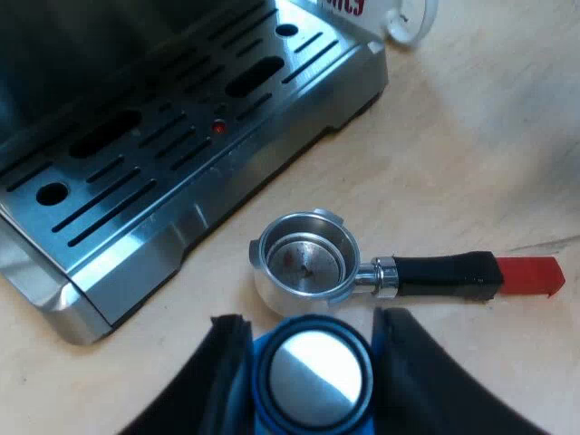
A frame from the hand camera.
farther object (the surface at <94, 41> | the surface at <232, 19>): The surface at <232, 19>
nearer item, the surface at <304, 303> vs the surface at <162, 146>: The surface at <304, 303>
camera-to-surface at <464, 258> distance: 14.1 inches
the surface at <366, 77> depth value: 17.2 inches
the surface at <552, 254> depth estimate: 15.5 inches
